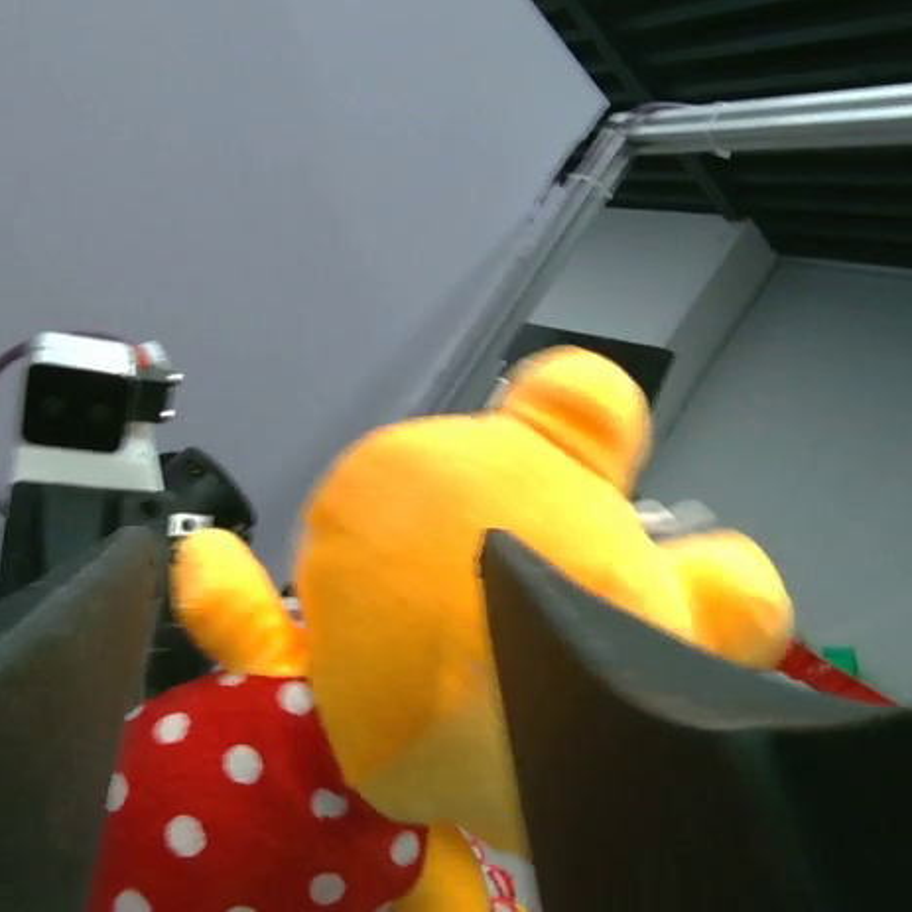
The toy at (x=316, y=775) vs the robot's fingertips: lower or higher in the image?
lower

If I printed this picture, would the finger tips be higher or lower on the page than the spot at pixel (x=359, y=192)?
lower

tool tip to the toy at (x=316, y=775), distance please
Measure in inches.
2.8

